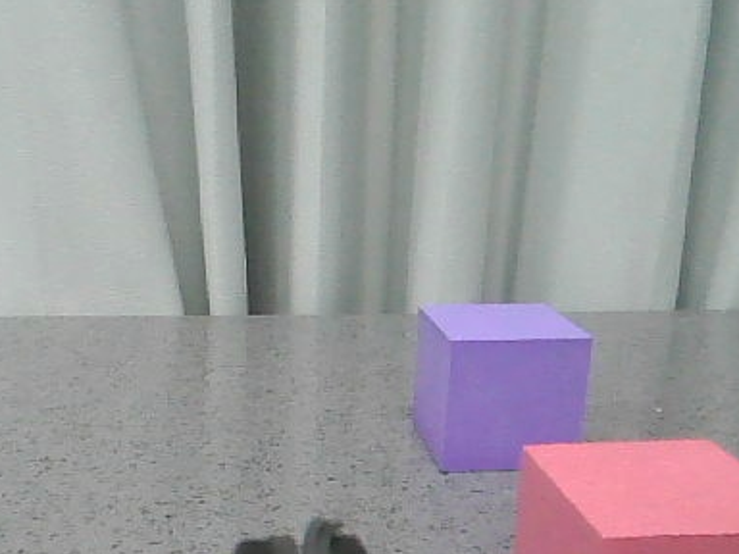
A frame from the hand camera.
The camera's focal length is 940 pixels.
Input: Can you confirm whether the purple cube at (501, 379) is wider than 4.7cm? Answer yes or no.
Output: yes
Input: Determine whether the purple cube at (501, 379) must move left or right to become horizontally centred in the image.
Output: left
